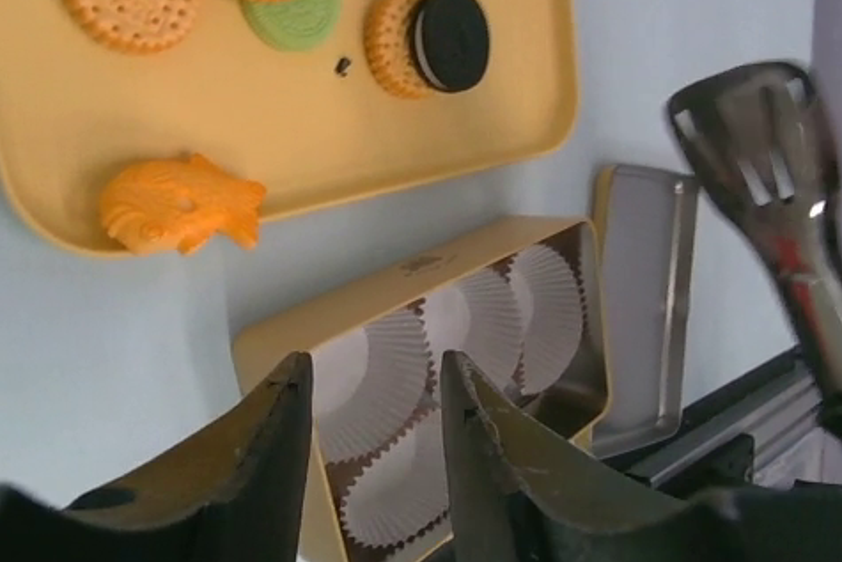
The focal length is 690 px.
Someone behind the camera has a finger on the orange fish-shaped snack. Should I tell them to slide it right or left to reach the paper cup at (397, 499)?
right
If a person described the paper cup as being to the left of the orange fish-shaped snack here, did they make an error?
yes
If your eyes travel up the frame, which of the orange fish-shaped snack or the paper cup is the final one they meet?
the orange fish-shaped snack
